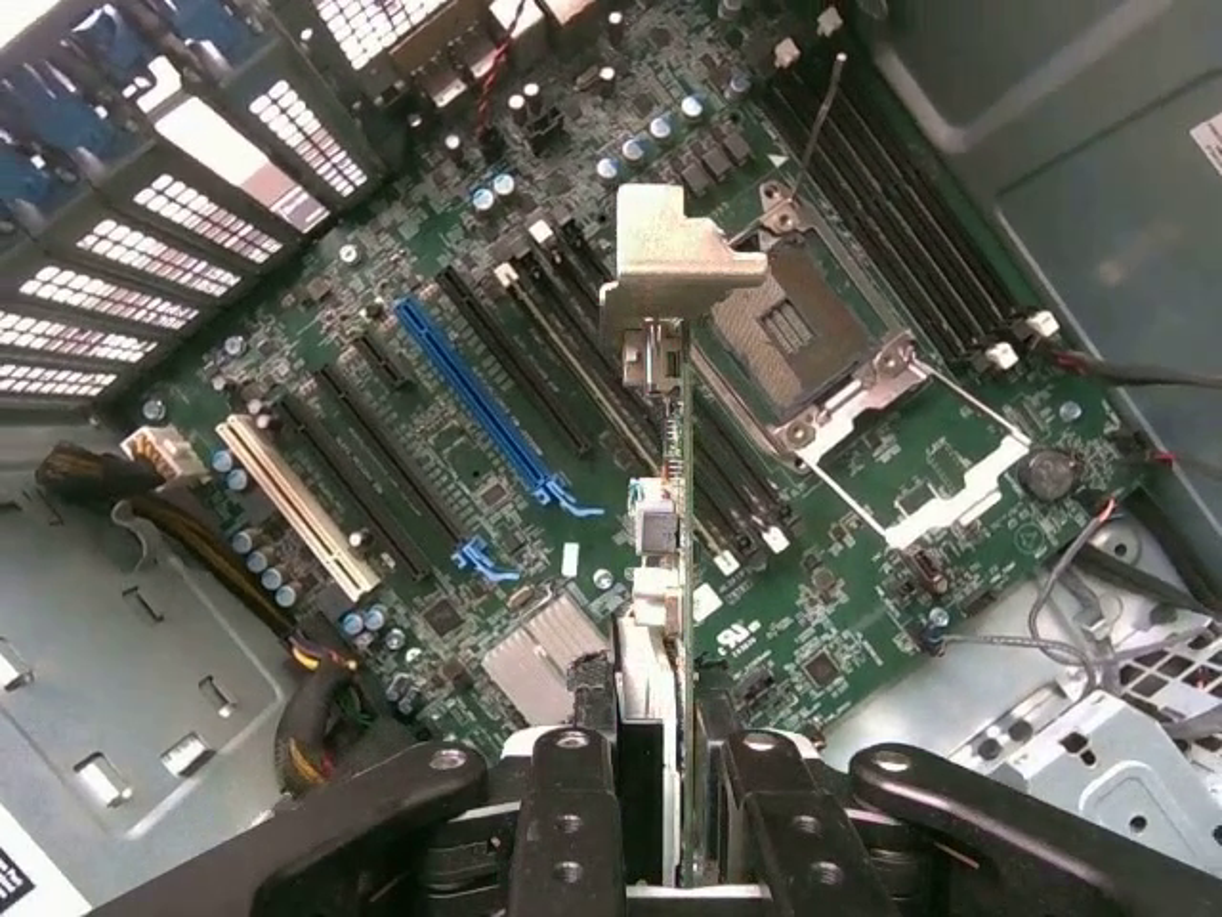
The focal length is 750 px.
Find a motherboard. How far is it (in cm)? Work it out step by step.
Position in the image: (422, 438)
Endpoints: (404, 125), (870, 692)
Size in pixels = sqrt((870 - 404)^2 + (692 - 125)^2) = 734 px
Actual size: about 29.7 cm
Depth = focal length * actual size / size in pixels = 750 * 29.7 / 734 = 30.3 cm
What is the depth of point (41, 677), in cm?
19.4
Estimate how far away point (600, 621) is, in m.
0.307
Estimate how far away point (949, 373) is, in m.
0.307
